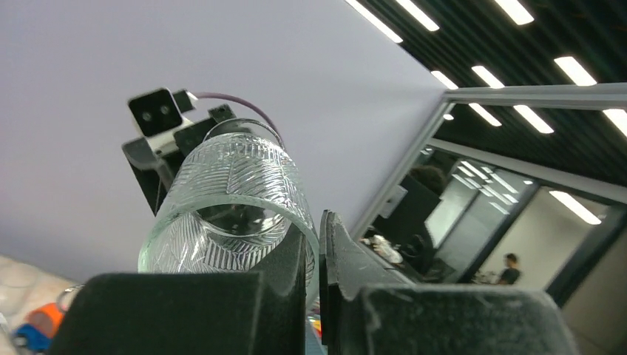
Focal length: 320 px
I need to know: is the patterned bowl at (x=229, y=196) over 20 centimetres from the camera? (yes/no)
No
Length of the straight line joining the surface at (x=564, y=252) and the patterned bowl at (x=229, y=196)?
As the crow flies, the surface at (x=564, y=252) to the patterned bowl at (x=229, y=196) is 463.7 centimetres.
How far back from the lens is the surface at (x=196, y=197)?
The range from the camera to the surface at (x=196, y=197) is 11.5 centimetres.
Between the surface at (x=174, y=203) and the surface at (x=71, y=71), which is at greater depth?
Ranking the surface at (x=174, y=203) and the surface at (x=71, y=71) by depth, the farther comes out as the surface at (x=71, y=71).
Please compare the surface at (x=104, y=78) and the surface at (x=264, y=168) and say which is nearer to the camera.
Comparing how far the surface at (x=104, y=78) and the surface at (x=264, y=168) are from the camera, the nearer is the surface at (x=264, y=168).
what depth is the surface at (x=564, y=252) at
The distance between the lens and the surface at (x=564, y=252) is 365.1 centimetres.
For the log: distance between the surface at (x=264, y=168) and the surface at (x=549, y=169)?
The distance from the surface at (x=264, y=168) to the surface at (x=549, y=169) is 486.7 centimetres.
